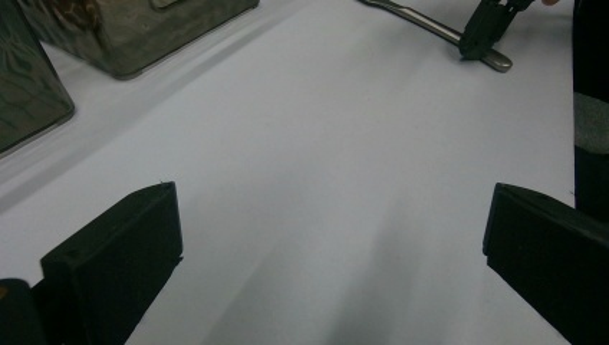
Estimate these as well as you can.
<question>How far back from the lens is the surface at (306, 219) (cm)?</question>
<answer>15</answer>
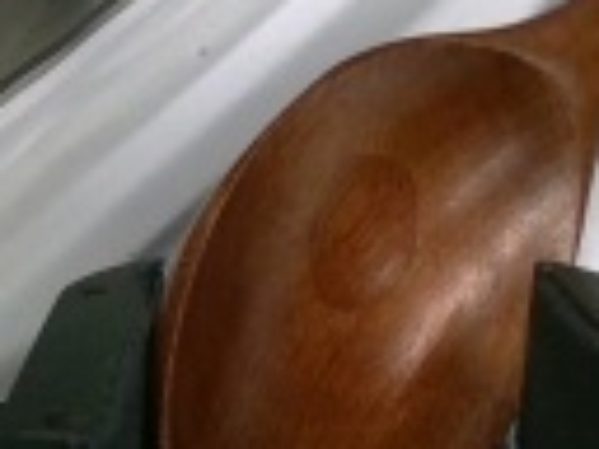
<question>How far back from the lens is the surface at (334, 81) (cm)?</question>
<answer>10</answer>
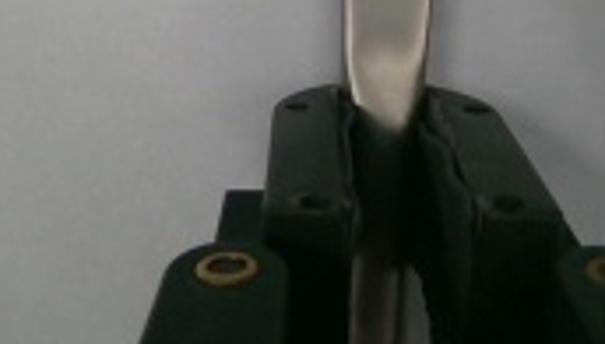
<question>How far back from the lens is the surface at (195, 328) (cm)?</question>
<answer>7</answer>
